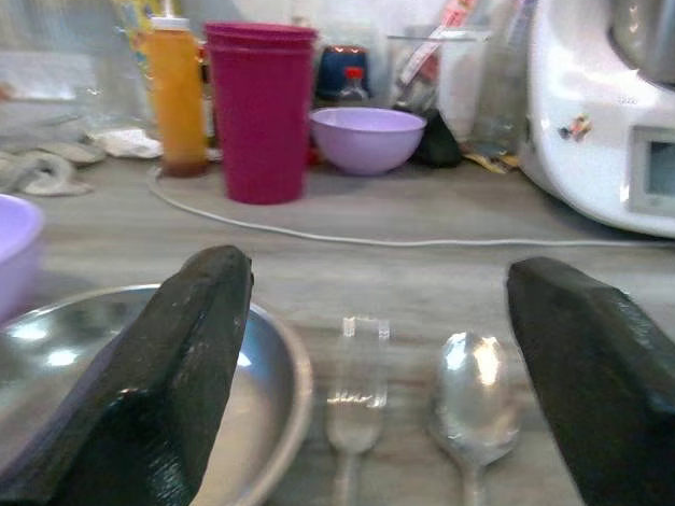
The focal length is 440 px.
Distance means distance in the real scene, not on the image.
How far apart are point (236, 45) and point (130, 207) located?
187 millimetres

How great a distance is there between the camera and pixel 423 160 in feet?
1.93

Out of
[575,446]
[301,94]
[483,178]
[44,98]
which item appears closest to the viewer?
[575,446]

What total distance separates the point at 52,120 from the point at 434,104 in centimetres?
50.1

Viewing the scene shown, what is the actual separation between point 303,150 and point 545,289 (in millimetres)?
394

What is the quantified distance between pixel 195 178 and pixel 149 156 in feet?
0.32

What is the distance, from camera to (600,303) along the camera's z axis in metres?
0.07

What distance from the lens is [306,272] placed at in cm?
32.9

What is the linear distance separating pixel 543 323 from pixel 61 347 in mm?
231

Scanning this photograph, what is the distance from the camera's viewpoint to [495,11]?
1.948ft

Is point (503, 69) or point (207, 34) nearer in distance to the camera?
point (207, 34)

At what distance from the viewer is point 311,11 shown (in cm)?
65.5

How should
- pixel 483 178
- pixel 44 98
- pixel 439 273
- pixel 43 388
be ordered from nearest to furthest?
pixel 43 388, pixel 439 273, pixel 483 178, pixel 44 98

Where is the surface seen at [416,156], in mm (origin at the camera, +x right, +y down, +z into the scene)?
(107, -132, 594)

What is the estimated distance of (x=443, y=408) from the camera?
8.10 inches

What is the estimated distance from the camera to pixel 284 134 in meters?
0.42

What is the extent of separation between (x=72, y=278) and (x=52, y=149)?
11.38 inches

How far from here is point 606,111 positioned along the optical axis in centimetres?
41.6

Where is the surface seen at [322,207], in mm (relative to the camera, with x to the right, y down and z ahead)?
(-16, -47, 450)

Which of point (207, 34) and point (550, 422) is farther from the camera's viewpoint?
point (207, 34)

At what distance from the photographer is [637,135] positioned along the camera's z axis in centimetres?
40.4

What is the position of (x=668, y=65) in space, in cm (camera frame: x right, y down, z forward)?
(31.5, -17.9, 41.2)

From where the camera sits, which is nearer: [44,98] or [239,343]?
[239,343]
